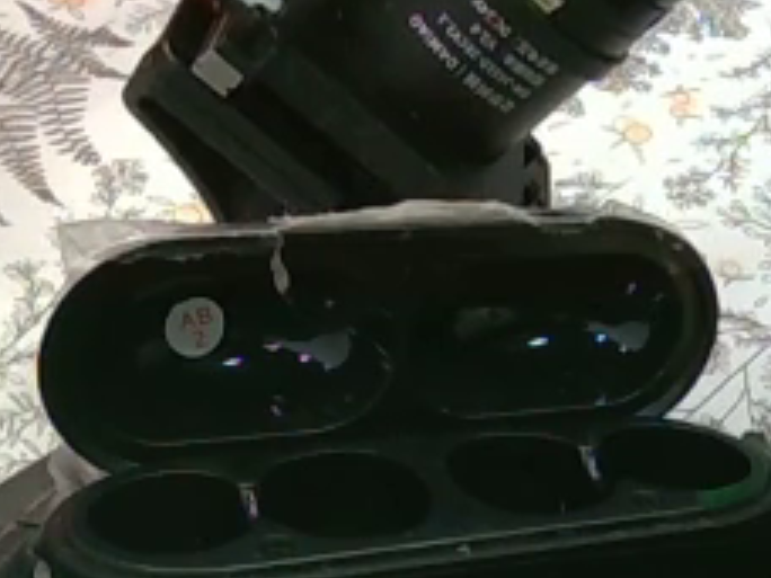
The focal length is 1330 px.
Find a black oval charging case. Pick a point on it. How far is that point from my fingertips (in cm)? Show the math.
Where the fingertips would meet: at (441, 467), depth ≈ 14.9 cm
Black oval charging case: at (400, 528), depth ≈ 11.3 cm
Ahead = object depth − fingertip depth = 11.3 − 14.9 = -3.6 cm
Right of the fingertips ≈ -0.3 cm
Down from the fingertips ≈ 0.1 cm
Distance = √(ahead² + right² + down²) = √((-3.6)² + (-0.3)² + 0.1²) = 3.6 cm
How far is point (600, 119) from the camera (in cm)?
48.7
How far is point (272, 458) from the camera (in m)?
0.119
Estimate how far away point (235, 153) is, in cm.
27.7
